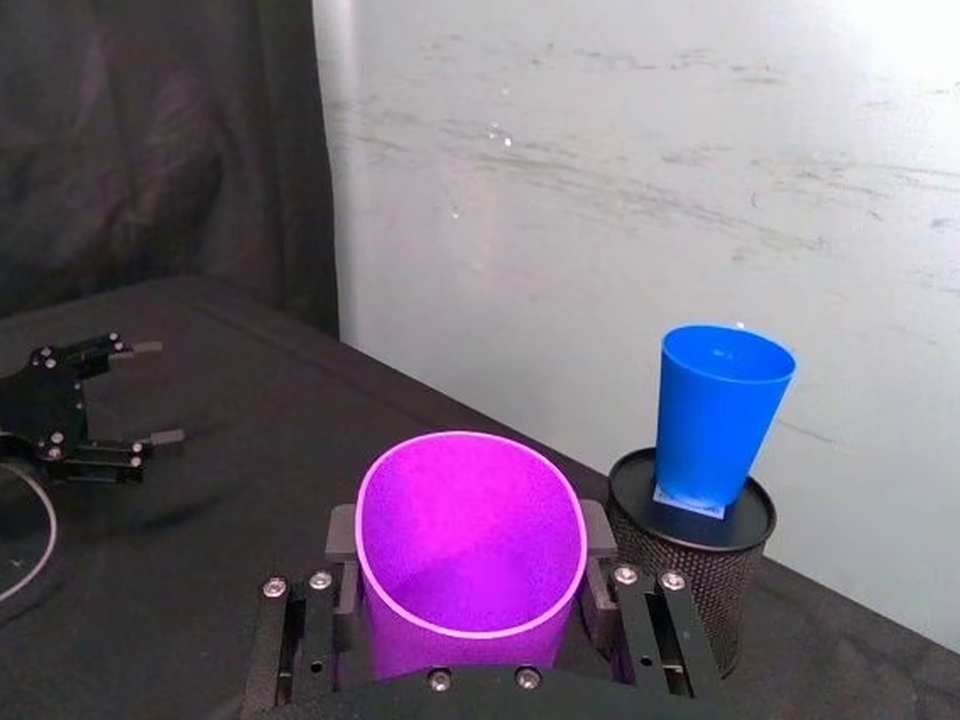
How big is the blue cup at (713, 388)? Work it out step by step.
True span: about 9.6 cm
Opposite edges: (667, 494), (740, 330)
Span in pixels = sqrt((740 - 667)^2 + (494 - 330)^2) = 180 px
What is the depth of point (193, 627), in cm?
38.5
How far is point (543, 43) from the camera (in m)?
0.753
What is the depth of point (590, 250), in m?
0.788
